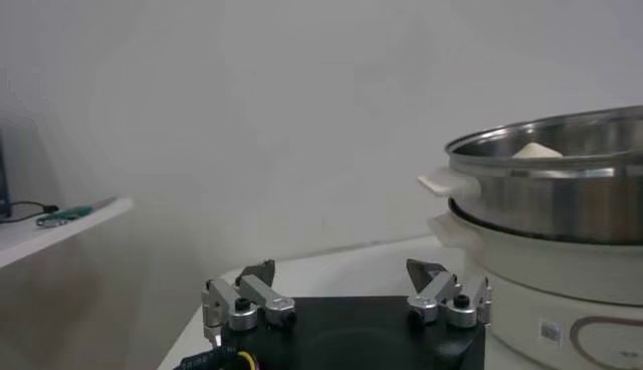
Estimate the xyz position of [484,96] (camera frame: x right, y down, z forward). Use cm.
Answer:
(31.9, -18.4, 64.5)

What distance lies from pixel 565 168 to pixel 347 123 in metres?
0.450

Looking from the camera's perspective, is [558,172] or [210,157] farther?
[210,157]

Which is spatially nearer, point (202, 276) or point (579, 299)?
point (579, 299)

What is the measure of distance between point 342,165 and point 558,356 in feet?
1.554

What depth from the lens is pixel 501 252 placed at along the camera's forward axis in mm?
334

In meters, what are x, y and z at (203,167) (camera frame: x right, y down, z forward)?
(-0.256, -0.050, 0.716)

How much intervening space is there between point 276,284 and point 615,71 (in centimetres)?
75.4

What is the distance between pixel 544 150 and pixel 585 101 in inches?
12.90

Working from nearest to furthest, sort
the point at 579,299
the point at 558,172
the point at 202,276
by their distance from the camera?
the point at 558,172 < the point at 579,299 < the point at 202,276

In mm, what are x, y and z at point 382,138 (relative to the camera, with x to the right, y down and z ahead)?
(124, -106, 677)

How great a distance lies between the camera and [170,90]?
26.81 inches

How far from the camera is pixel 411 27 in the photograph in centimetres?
62.6

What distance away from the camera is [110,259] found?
784 millimetres

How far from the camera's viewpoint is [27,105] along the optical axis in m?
0.706

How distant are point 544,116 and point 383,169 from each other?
32.8 centimetres

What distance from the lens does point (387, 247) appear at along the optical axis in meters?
0.699

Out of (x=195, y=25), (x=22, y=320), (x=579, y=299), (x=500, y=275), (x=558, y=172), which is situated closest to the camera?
(x=558, y=172)

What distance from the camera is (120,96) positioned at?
689mm

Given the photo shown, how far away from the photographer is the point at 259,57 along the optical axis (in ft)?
2.153

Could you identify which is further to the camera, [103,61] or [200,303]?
[200,303]

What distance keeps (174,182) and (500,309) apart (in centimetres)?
65.4

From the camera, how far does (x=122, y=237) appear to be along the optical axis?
30.24 inches
